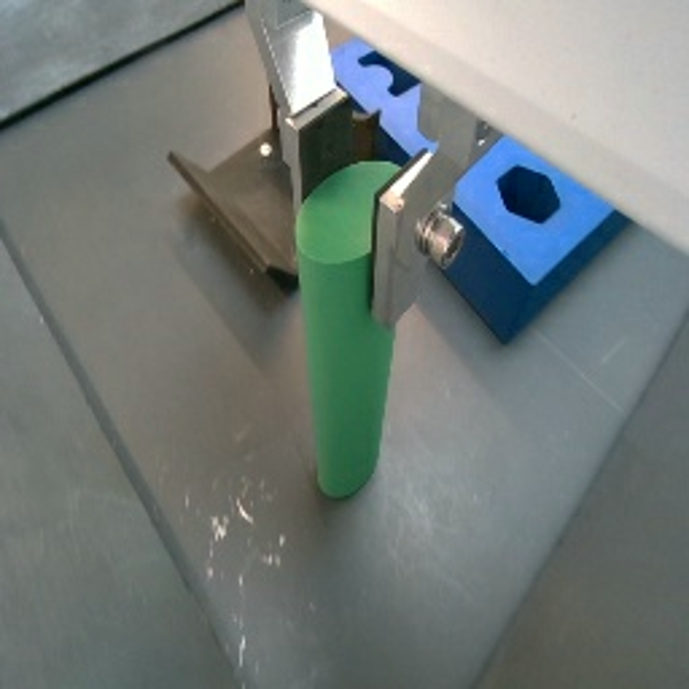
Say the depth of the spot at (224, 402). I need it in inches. 10.7
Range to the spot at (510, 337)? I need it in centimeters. 28.9
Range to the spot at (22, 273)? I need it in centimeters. 31.2
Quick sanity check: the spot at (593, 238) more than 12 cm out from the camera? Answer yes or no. Yes
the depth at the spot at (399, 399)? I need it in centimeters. 27.4
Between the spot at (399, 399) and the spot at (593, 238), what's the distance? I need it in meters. 0.159
